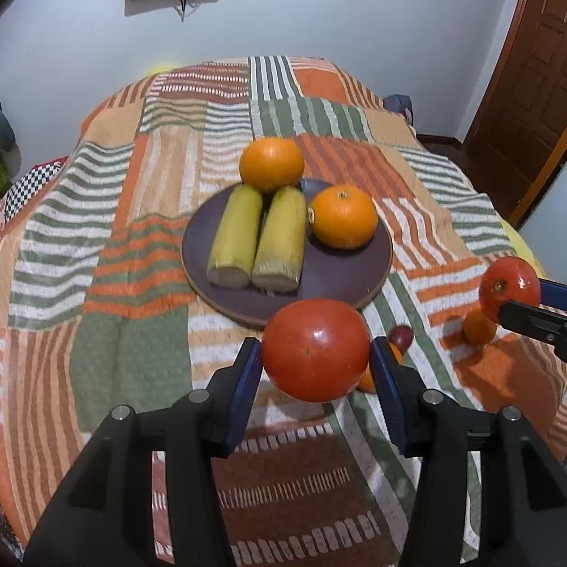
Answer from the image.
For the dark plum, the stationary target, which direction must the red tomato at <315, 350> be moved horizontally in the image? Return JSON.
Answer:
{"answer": "right"}
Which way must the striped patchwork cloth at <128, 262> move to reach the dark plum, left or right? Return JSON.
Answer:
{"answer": "right"}
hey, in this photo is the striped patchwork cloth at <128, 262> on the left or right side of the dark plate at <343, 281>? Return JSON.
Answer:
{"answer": "left"}
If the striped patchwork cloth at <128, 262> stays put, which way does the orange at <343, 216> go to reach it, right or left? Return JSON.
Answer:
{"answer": "left"}
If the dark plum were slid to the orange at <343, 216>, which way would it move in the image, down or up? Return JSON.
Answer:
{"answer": "up"}
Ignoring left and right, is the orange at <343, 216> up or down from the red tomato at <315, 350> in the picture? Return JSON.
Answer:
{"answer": "up"}
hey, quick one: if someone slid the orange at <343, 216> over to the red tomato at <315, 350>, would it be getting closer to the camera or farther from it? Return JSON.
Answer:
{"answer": "closer"}
